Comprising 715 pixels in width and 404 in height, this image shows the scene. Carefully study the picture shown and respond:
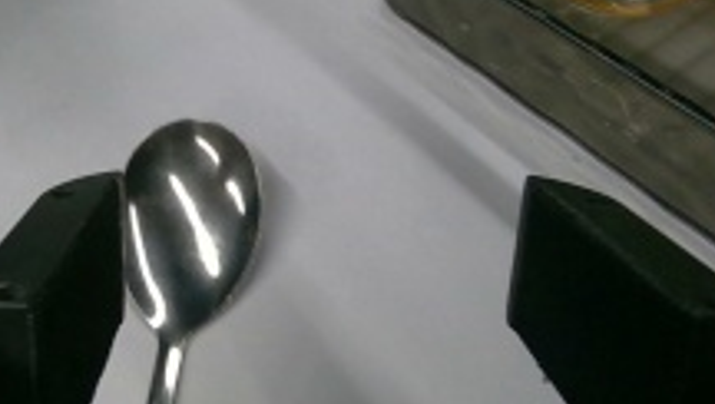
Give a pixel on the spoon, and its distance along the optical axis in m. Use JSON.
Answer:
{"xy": [193, 210], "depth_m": 0.166}

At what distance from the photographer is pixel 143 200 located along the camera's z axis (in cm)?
16.5

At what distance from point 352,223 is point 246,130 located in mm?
43

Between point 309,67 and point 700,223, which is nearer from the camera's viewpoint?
point 700,223

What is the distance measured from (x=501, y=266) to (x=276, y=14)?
107 mm

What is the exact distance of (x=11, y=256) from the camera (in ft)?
0.234

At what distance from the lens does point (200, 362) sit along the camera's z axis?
159 millimetres

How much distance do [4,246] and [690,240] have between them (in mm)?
147

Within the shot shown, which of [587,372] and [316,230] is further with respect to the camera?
[316,230]

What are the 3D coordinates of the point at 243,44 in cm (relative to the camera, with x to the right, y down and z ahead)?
(-3.5, -4.8, 21.7)

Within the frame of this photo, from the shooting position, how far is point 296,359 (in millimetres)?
159

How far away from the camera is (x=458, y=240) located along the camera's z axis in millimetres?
174

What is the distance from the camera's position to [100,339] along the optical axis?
84 mm

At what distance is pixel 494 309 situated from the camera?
0.538ft

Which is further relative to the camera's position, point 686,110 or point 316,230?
point 316,230

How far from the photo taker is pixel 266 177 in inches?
7.39

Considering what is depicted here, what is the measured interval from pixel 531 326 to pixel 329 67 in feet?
0.407

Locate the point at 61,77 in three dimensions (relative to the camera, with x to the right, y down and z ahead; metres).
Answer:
(-0.093, -0.039, 0.215)
